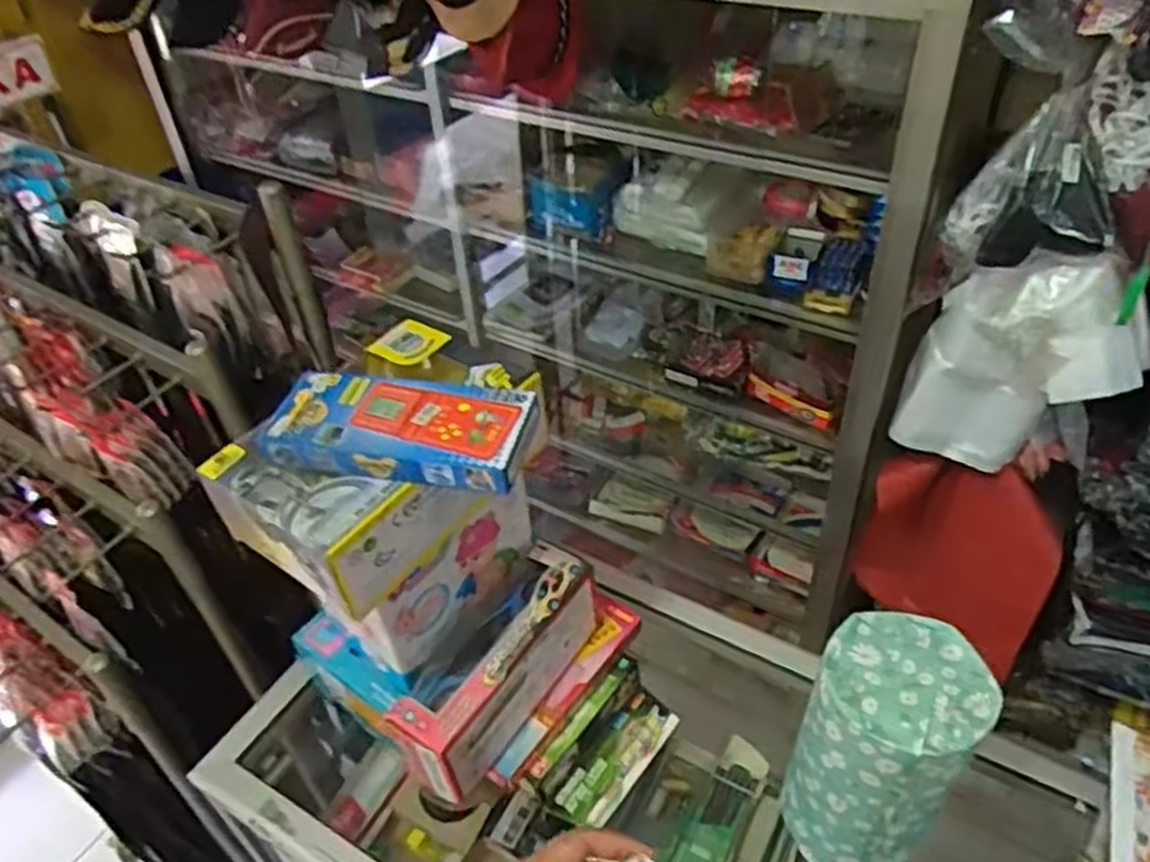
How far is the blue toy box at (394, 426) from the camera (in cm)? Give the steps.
Opposite edges: (258, 425), (523, 456)
Actual span ≈ 18.5 cm
Apparent span = sqrt((523 - 258)^2 + (456 - 425)^2) = 267 px
Focal length ≈ 830 px
Distance from the camera = focal length * actual span / apparent span = 830 * 18.5 / 267 = 57.5 cm
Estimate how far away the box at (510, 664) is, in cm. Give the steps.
Opposite edges: (580, 560), (415, 781)
Actual span ≈ 22.4 cm
Apparent span = sqrt((580 - 415)^2 + (781 - 560)^2) = 276 px
Distance from the camera = focal length * actual span / apparent span = 830 * 22.4 / 276 = 67.4 cm
